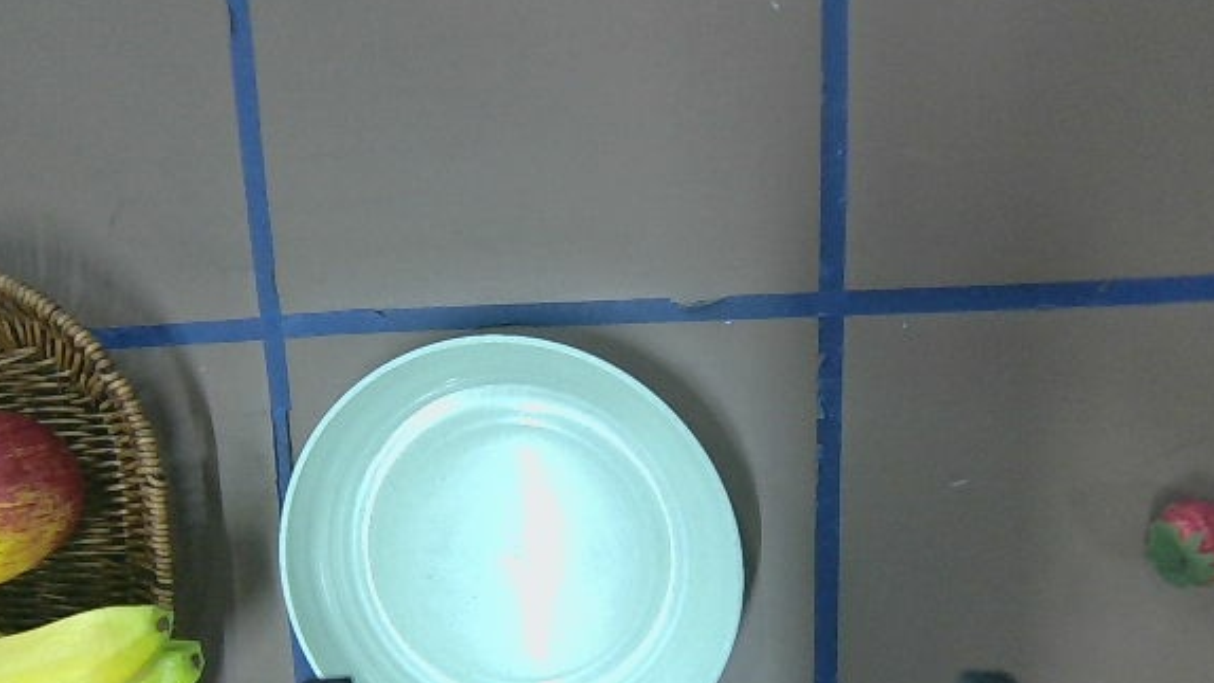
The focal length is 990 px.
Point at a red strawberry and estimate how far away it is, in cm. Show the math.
Pixel: (1196, 533)
Edge pixels: (1193, 500), (1193, 584)
Size in pixels = 584 - 500 = 84 px
Physical size ~ 3.2 cm
Depth = focal length * physical size / size in pixels = 990 * 3.2 / 84 = 37.7 cm
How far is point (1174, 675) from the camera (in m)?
0.40
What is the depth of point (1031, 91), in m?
0.37
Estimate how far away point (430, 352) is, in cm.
40.2
